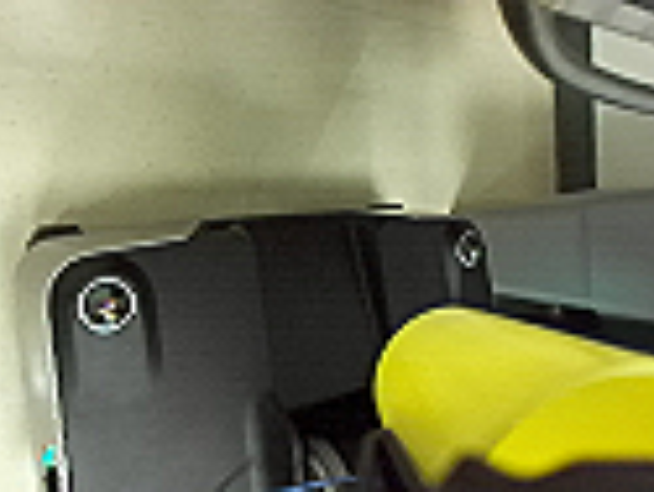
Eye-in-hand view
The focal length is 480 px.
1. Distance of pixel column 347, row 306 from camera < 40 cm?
no
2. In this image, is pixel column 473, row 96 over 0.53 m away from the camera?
yes
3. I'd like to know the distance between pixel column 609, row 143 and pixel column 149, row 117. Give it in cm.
126.2
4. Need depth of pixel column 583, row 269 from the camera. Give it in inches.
34.0
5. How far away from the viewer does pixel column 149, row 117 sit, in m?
0.755
